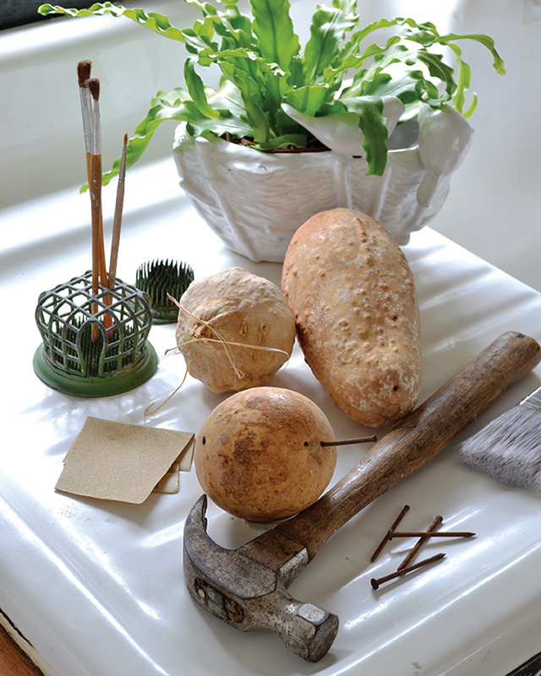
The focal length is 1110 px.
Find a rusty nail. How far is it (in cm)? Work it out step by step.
Position in the image: (405, 570)
Endpoints: (371, 584), (444, 554)
Apparent size = √((444 − 371)² + (584 − 554)²) = 79 px
Physical size ≈ 5.3 cm
Depth = focal length × physical size ÷ apparent size = 1110 × 5.3 ÷ 79 = 74.5 cm
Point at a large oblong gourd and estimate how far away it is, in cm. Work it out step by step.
Position in the image: (356, 314)
Endpoints: (325, 211), (388, 424)
Apparent size = √((388 − 325)² + (424 − 211)²) = 222 px
Physical size ≈ 17.5 cm
Depth = focal length × physical size ÷ apparent size = 1110 × 17.5 ÷ 222 = 87.5 cm
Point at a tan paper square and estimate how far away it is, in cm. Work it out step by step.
Position in the image: (121, 460)
Endpoints: (60, 475), (190, 446)
Apparent size = √((190 − 60)² + (475 − 446)²) = 133 px
Physical size ≈ 10.0 cm
Depth = focal length × physical size ÷ apparent size = 1110 × 10.0 ÷ 133 = 83.5 cm
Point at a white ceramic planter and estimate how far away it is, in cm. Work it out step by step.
Position in the image: (318, 183)
Endpoints: (188, 196), (457, 166)
Apparent size = √((457 − 188)² + (196 − 166)²) = 271 px
Physical size ≈ 24.0 cm
Depth = focal length × physical size ÷ apparent size = 1110 × 24.0 ÷ 271 = 98.3 cm
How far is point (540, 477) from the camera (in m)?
0.800
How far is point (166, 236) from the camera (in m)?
1.114
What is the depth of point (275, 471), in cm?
74.0
